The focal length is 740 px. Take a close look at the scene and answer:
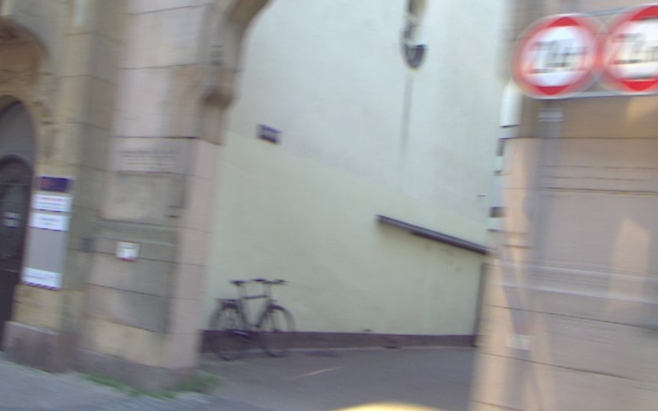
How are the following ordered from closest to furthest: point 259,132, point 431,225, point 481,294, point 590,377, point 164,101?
point 590,377 < point 164,101 < point 259,132 < point 431,225 < point 481,294

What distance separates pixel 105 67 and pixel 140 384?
11.1ft

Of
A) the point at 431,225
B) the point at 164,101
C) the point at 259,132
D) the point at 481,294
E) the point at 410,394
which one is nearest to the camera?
the point at 164,101

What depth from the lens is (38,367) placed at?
310 inches

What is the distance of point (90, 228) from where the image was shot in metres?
8.18

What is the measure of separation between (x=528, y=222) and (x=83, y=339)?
504 centimetres

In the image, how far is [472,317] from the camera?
17.6m

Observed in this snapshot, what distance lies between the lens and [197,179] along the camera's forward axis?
7687 mm

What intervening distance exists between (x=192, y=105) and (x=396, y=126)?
670cm

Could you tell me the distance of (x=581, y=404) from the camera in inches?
201

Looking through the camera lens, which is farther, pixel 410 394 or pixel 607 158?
pixel 410 394

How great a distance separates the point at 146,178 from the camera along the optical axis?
8.00 metres

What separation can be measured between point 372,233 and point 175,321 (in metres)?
6.41

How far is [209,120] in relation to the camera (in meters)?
7.76

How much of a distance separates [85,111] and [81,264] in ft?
5.24

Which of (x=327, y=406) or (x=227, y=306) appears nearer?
(x=327, y=406)

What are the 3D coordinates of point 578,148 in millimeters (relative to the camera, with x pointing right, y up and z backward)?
(1813, 389, -5490)

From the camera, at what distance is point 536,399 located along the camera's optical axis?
5.27 meters

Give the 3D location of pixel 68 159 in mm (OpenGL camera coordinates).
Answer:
(-2834, 472, -8114)

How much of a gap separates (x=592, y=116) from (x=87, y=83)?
5.27 meters

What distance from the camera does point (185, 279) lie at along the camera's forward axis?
24.9 feet

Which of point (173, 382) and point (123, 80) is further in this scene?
point (123, 80)

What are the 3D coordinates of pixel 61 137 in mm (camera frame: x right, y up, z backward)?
(-2945, 703, -8219)
